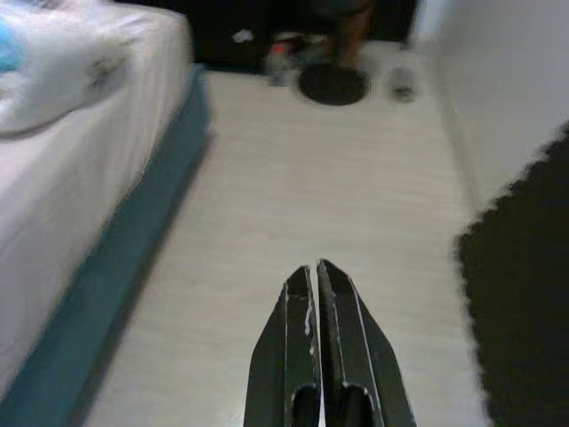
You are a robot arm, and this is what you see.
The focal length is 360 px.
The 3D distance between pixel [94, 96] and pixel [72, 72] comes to 6 centimetres.
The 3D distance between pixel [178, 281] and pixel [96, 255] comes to 28 centimetres.
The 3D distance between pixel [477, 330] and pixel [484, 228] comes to 24 centimetres.
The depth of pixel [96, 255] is 68 centimetres.
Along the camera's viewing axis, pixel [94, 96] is 63 centimetres out.
